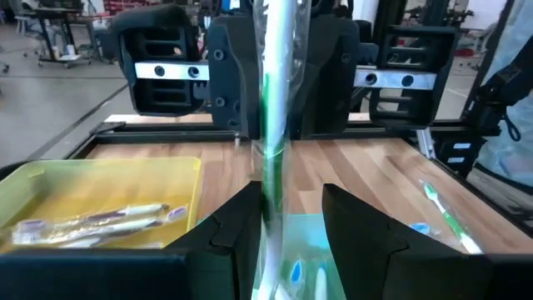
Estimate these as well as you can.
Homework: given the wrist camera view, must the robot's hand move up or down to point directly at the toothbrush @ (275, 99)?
up
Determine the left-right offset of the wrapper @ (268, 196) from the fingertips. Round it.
1 cm left
